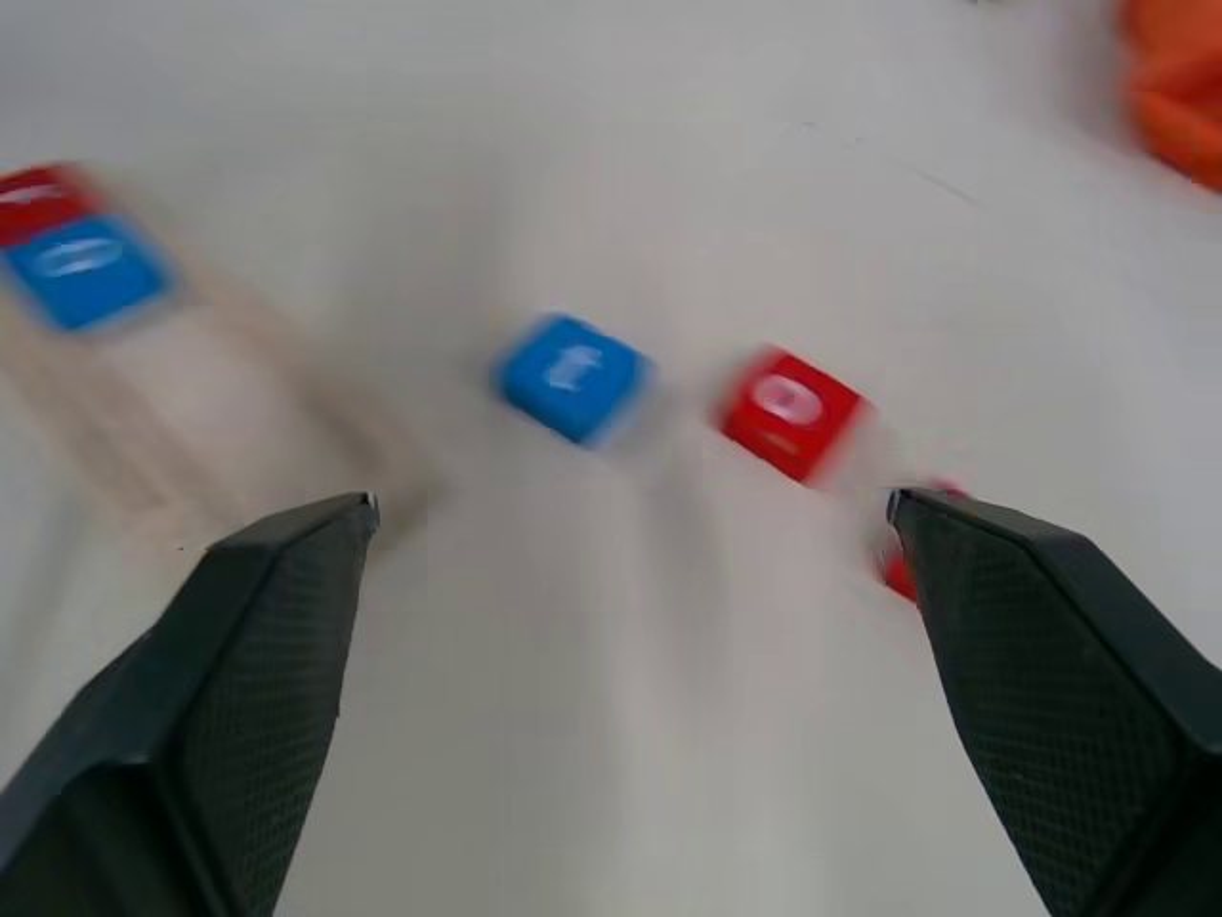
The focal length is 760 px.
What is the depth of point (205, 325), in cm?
20.9
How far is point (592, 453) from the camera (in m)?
0.206
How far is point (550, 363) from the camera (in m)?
0.204
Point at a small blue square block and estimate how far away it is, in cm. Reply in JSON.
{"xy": [569, 373], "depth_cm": 20.3}
